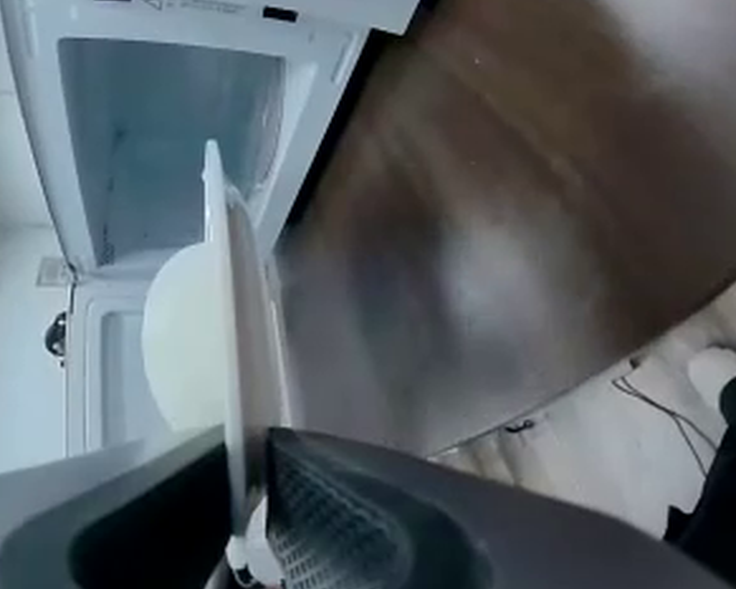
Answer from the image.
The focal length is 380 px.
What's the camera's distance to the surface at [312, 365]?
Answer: About 39.3cm.
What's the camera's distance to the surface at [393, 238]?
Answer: About 26.8cm.
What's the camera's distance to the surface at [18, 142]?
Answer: About 260.2cm.
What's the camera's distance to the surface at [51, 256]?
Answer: About 324.9cm.
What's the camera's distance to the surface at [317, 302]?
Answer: About 37.6cm.
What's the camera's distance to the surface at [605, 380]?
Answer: About 15.9cm.
